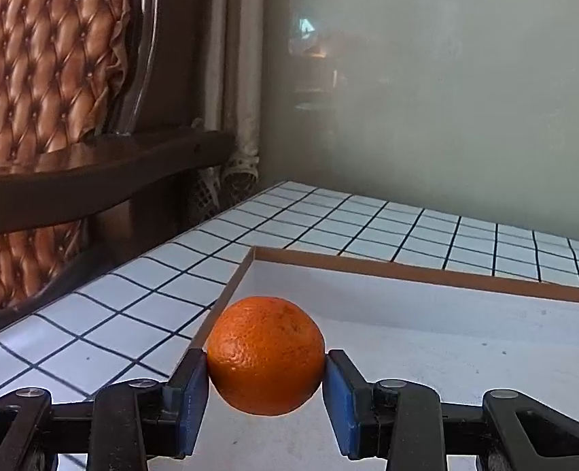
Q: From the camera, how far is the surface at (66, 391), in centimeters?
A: 24.8 centimeters.
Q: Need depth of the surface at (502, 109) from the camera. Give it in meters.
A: 0.592 meters.
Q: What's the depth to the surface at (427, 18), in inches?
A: 23.5 inches.
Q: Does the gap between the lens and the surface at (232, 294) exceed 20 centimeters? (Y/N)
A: Y.
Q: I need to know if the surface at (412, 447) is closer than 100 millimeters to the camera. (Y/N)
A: Y.
